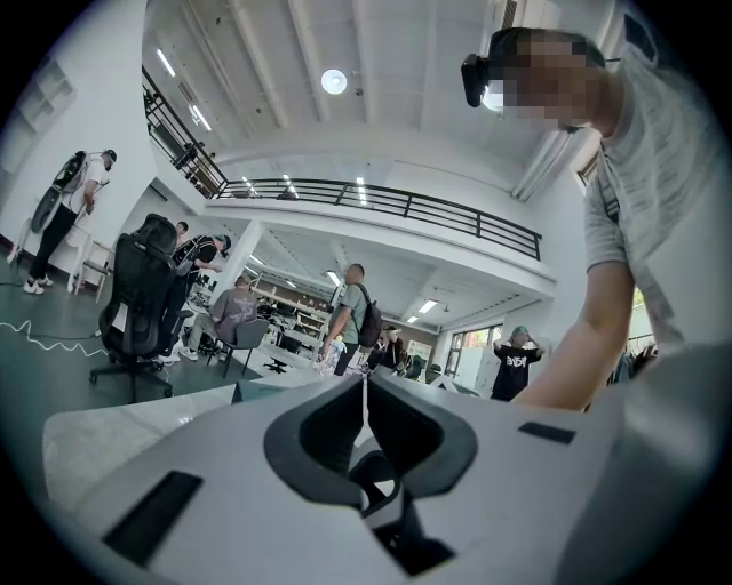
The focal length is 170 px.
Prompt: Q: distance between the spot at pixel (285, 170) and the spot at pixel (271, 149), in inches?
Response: 81.2in

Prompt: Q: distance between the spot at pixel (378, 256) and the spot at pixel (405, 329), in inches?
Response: 140.3in

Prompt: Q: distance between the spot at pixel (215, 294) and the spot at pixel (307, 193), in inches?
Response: 97.5in

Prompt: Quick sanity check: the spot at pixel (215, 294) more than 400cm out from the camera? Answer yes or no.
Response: no

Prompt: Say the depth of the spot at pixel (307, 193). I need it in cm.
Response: 303.2cm

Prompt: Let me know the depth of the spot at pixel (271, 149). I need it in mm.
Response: 3578mm

